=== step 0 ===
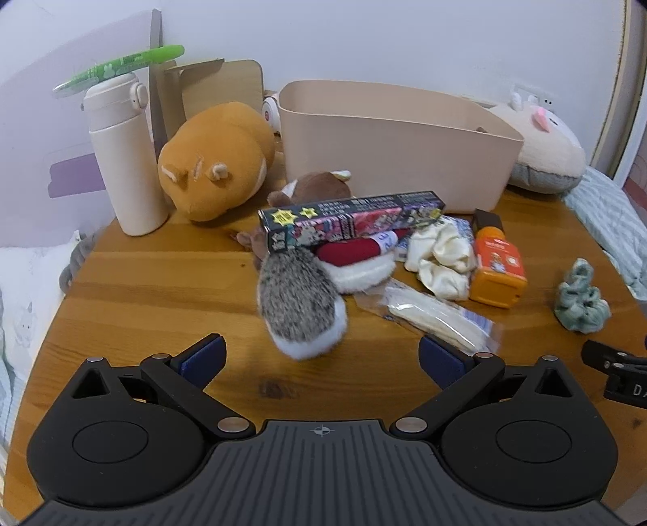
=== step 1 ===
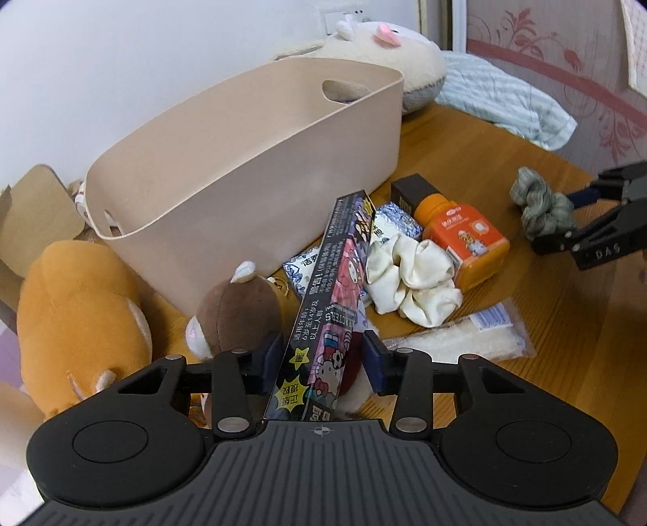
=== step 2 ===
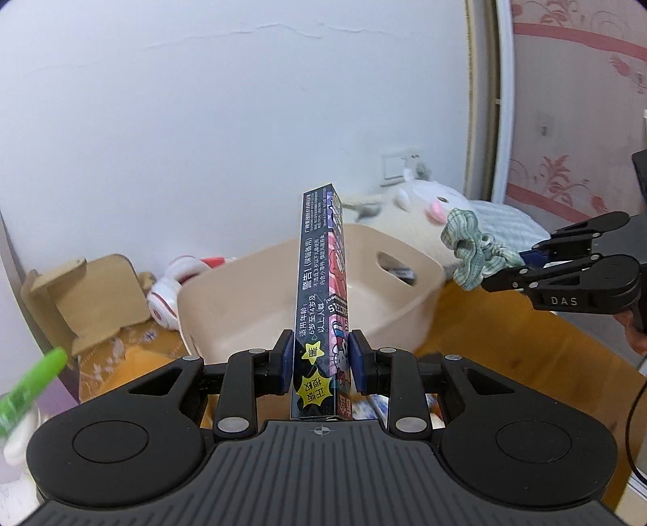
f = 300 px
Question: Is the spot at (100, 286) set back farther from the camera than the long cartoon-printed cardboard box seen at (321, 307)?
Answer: yes

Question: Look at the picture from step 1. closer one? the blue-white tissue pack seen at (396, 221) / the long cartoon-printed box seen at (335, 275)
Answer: the long cartoon-printed box

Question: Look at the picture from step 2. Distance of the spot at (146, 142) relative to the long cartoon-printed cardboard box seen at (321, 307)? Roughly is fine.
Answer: around 43 centimetres

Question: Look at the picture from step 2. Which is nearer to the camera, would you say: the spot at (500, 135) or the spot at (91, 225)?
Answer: the spot at (91, 225)

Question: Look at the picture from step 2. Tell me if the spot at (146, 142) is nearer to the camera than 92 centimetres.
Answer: yes

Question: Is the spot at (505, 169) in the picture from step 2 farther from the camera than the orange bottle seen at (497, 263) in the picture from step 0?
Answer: yes

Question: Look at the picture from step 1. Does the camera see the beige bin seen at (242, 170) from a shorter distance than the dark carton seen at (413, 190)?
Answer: yes

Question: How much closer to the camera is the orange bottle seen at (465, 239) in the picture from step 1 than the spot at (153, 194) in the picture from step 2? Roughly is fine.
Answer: 23 centimetres

